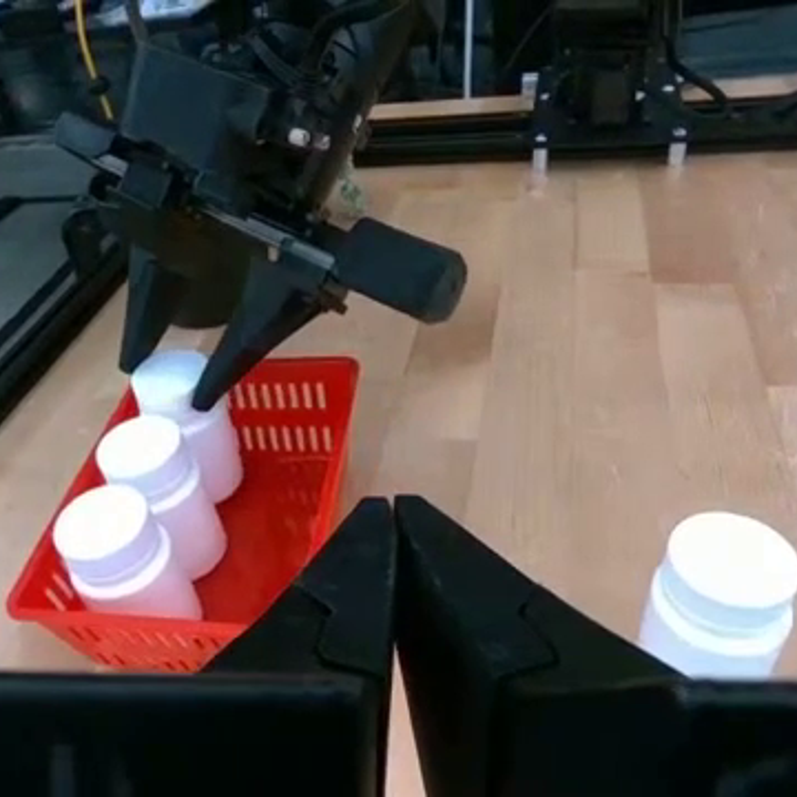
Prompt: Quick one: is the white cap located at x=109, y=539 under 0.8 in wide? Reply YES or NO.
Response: NO.

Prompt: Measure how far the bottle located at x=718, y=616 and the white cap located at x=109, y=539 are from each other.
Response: Around 197 mm.

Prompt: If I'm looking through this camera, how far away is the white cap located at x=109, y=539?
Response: Around 254 mm.

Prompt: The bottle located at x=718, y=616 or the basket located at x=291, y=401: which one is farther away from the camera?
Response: The basket.

